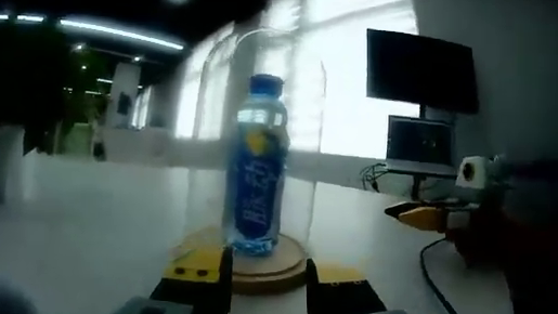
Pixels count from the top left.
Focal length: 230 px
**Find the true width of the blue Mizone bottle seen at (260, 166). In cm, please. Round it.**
6 centimeters.

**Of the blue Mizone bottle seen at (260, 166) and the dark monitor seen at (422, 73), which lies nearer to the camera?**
The blue Mizone bottle.

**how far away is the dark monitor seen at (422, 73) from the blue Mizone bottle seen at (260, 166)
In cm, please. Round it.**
109 centimeters.

